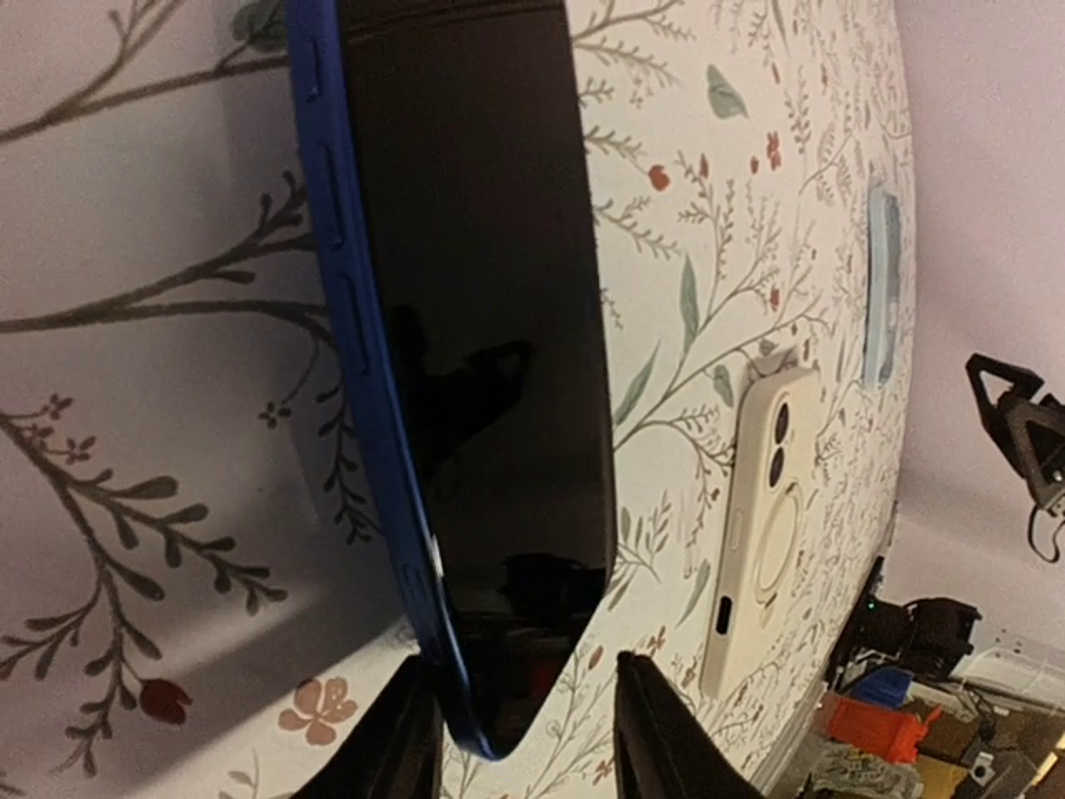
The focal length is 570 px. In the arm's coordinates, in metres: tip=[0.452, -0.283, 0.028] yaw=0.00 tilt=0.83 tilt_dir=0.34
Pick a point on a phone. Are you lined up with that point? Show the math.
Phone: pixel (777, 411)
Spot straight below the gripper: (528, 678)
Offset right in the image ≈ 0.142 m
Offset up in the image ≈ 0.024 m
Image right, in the arm's axes = (cos(yaw), sin(yaw)) = (cos(0.00), sin(0.00)) = (1.000, 0.000)
Image up, in the arm's axes = (-sin(yaw), cos(yaw)) = (0.000, 1.000)
Move = offset right × image right + offset up × image up = 0.142 × (1.000, 0.000) + 0.024 × (0.000, 1.000) = (0.142, 0.024) m
New position = tip + move = (0.452, -0.283) + (0.142, 0.024) = (0.594, -0.259) m
Distance to move = √(0.142² + 0.024²) = 0.144 m
Lined up (within 0.02 m)? 0.144 ≥ 0.02, so no
